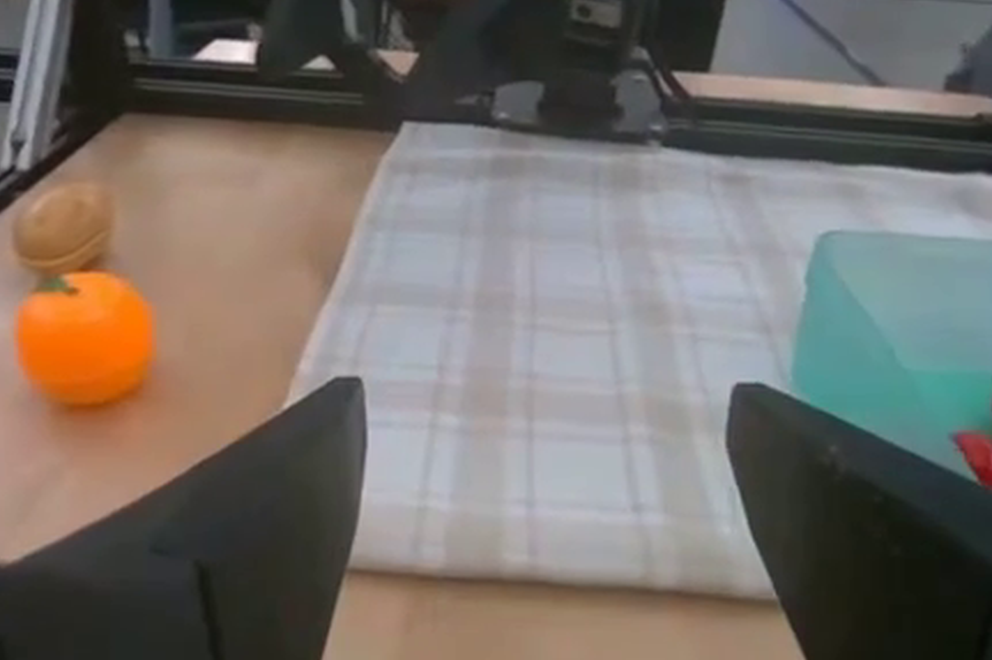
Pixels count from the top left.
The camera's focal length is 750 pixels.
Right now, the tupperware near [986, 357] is 33.8 centimeters from the gripper tips.
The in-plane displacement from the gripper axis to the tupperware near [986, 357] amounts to 23.3 centimeters to the right and 9.2 centimeters down.
